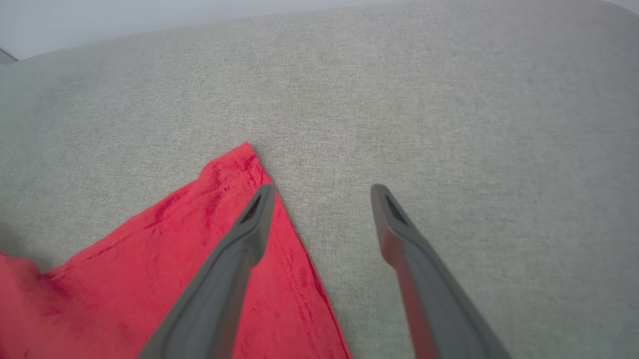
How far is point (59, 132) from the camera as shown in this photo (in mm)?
273

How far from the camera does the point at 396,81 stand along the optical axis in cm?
21.7

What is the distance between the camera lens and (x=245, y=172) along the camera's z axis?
0.196m

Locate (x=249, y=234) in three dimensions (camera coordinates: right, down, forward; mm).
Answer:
(-23, 19, 83)

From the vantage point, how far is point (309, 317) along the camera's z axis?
0.150 metres

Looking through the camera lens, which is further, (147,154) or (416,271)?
(147,154)

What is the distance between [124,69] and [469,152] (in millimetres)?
405

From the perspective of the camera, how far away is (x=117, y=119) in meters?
0.260

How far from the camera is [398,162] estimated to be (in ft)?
0.600

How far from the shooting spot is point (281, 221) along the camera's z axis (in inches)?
6.93

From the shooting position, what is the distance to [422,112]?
198 millimetres

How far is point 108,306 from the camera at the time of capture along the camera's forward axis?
0.174 m

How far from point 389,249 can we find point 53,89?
492mm

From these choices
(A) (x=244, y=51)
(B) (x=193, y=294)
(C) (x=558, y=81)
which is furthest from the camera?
(A) (x=244, y=51)

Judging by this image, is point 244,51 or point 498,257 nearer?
point 498,257

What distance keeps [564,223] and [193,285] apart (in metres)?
0.211

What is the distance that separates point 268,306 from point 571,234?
0.199 m

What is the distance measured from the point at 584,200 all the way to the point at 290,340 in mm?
213

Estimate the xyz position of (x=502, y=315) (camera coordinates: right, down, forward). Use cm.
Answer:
(10.8, 8.2, 13.8)

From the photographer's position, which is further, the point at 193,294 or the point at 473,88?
the point at 473,88

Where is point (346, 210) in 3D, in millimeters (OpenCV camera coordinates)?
(20, 23, 174)

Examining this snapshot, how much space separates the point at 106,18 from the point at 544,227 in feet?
2.553

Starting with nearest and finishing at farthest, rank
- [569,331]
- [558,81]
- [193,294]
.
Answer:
[193,294]
[569,331]
[558,81]
